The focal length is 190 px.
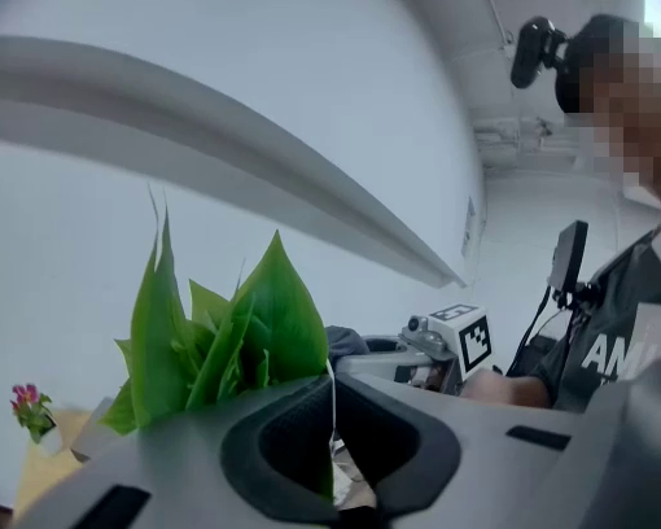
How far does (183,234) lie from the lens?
15.56 inches

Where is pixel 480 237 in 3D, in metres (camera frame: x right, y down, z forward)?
(1.824, -0.356, 2.045)

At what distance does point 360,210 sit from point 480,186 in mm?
2035

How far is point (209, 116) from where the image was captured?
0.329 metres

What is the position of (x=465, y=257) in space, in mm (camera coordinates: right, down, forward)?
(1280, -87, 1635)

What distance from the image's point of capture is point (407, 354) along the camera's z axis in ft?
0.609

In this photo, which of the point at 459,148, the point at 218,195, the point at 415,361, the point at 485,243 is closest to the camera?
the point at 415,361

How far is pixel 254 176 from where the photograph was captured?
1.605 ft

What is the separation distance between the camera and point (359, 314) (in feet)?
2.918

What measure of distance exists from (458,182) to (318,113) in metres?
1.265

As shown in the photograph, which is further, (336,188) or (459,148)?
(459,148)

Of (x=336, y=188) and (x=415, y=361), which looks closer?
(x=415, y=361)

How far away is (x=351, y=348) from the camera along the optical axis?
0.185 meters

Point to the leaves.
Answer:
(227, 327)

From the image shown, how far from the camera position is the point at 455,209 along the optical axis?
48.07 inches

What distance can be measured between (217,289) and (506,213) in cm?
291.9

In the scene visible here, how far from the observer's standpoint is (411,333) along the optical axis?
0.761 feet

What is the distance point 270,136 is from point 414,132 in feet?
2.074
